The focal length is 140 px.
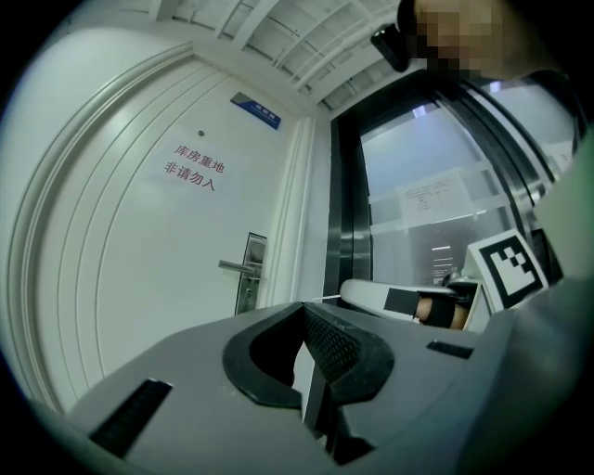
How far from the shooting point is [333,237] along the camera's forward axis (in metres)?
0.693

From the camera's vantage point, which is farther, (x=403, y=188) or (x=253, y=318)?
(x=403, y=188)

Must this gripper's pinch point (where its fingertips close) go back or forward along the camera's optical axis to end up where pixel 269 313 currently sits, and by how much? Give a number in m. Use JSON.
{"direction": "back", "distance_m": 0.023}

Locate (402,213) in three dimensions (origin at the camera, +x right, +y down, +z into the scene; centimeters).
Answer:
(48.6, -10.3, 56.4)

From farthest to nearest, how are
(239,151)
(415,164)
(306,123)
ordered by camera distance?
1. (306,123)
2. (415,164)
3. (239,151)

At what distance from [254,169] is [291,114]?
22.78 inches

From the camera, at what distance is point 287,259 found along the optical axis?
50.3 centimetres

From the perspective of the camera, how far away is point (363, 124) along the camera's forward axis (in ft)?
2.977

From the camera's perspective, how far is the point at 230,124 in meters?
0.466

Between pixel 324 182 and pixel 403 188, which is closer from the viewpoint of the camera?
pixel 403 188

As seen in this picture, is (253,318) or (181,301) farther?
(181,301)

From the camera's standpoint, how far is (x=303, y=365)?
42.7 cm

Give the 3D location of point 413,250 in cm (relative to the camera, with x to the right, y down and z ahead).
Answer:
(48.1, 6.3, 48.7)

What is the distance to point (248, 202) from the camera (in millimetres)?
485

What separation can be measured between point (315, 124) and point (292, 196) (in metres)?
0.656

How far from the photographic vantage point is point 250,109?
532mm

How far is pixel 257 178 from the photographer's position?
1.717 feet

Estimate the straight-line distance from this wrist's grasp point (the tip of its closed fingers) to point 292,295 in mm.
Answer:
402

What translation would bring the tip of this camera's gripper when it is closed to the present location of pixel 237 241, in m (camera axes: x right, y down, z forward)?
(-0.209, -0.034, 0.328)

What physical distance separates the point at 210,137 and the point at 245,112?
0.857 ft

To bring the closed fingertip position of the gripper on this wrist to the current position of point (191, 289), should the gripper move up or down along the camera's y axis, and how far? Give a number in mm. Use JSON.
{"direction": "down", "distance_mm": 100}

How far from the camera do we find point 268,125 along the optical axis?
0.602m

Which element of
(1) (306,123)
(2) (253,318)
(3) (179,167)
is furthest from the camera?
(1) (306,123)

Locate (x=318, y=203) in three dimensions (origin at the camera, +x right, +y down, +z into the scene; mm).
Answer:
(105, -166, 702)

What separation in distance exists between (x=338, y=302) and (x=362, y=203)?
54.1 cm

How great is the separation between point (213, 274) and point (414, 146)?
112.0 cm

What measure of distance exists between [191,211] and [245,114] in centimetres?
53.6
